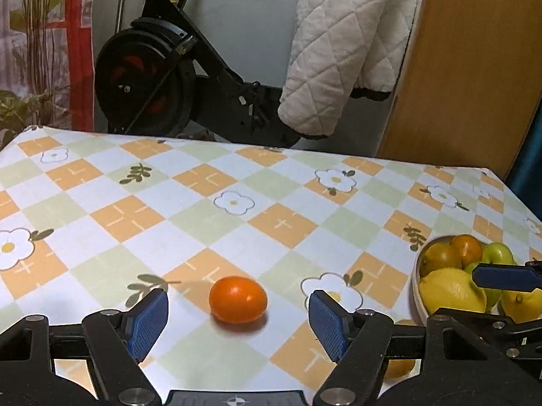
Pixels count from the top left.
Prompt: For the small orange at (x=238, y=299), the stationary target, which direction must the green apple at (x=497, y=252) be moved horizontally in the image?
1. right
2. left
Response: 2.

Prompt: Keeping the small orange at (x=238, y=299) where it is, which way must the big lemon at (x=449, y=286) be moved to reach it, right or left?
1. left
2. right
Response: 1.

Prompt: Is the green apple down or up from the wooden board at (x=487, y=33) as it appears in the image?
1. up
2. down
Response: 2.

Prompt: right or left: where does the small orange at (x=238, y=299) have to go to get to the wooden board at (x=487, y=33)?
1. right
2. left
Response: 1.

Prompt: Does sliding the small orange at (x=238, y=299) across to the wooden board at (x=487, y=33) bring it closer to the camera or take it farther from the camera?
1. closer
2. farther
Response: 2.

